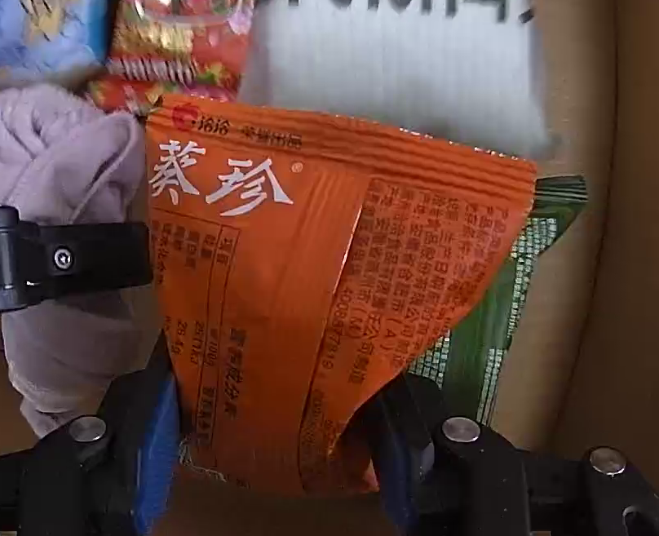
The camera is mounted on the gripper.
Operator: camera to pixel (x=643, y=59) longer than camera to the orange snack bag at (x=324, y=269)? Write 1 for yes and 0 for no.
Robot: 1
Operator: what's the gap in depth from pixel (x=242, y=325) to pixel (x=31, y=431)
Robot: Approximately 8.0 centimeters
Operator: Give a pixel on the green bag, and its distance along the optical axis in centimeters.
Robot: (x=511, y=294), 14.2 centimeters
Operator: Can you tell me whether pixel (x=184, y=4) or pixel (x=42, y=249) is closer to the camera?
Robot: Pixel (x=42, y=249)
